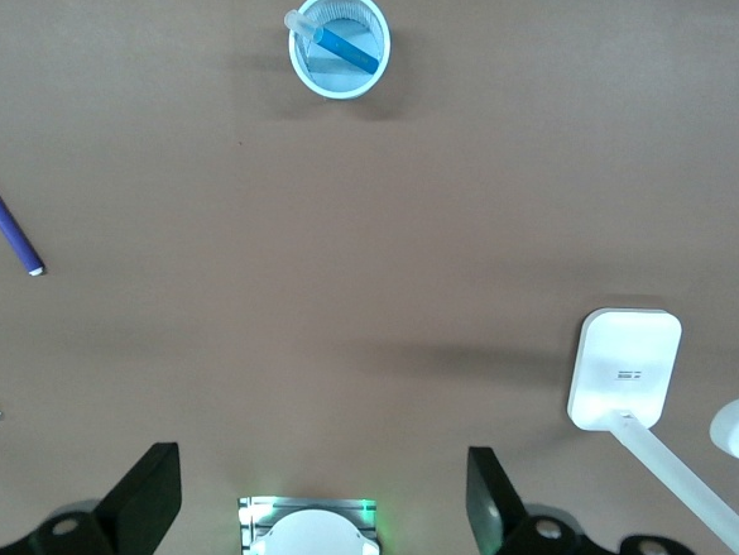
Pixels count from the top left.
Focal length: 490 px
1. distance camera the cup
(Use not visible if it's out of view.)
43.7 centimetres
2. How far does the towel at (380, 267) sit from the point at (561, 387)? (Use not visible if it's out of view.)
not visible
3. camera to the point at (598, 338) distance pls
59.5 centimetres
